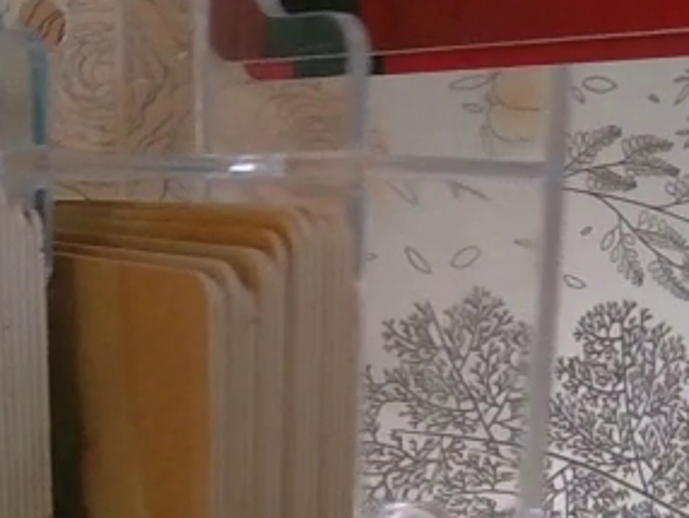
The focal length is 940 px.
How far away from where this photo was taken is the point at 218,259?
0.291 ft

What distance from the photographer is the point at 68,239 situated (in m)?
0.106

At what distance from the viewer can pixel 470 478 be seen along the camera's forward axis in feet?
0.700

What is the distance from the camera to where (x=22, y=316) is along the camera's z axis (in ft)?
0.318

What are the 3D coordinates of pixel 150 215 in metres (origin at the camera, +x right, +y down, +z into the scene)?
(-0.021, -0.005, 0.102)

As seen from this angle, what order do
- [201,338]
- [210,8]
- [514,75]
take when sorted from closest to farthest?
1. [201,338]
2. [210,8]
3. [514,75]

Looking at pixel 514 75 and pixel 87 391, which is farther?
pixel 514 75

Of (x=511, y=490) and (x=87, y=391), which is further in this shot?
(x=511, y=490)

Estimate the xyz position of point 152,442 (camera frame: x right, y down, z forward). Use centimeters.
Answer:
(-1.9, 1.9, 9.3)

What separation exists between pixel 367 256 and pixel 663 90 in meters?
0.086

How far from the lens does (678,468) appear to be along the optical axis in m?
0.242

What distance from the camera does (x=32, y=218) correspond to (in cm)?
9.7

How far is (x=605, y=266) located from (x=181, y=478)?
157 millimetres

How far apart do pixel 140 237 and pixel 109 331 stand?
10 millimetres

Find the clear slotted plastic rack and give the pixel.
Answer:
(463, 256)

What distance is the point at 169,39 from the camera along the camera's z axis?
17.5cm

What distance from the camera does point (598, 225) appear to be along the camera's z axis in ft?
0.734
